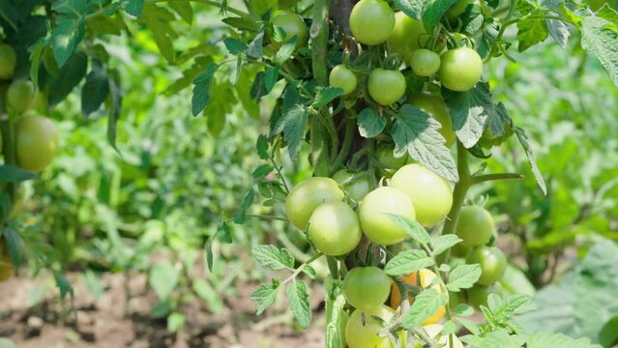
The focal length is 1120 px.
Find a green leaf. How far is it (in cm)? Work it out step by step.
Position in the image: (423, 141)
Opposite edges: (398, 112), (456, 181)
Size in the image = sqrt((456 - 398)**2 + (181 - 112)**2) = 90 px
Physical size ~ 8.5 cm
Depth = focal length * physical size / size in the image = 1120 * 8.5 / 90 = 105.8 cm
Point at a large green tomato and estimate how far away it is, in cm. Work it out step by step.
Position in the image: (425, 192)
Opposite edges: (402, 166), (445, 216)
Size in the image = sqrt((445 - 402)**2 + (216 - 166)**2) = 66 px
Physical size ~ 6.2 cm
Depth = focal length * physical size / size in the image = 1120 * 6.2 / 66 = 105.2 cm
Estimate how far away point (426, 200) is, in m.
1.06
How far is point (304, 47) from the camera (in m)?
1.14
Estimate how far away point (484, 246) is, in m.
1.30
